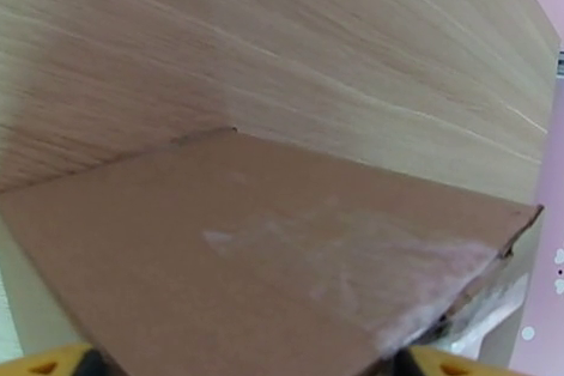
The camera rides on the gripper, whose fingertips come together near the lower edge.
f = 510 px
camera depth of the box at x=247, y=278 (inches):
4.6
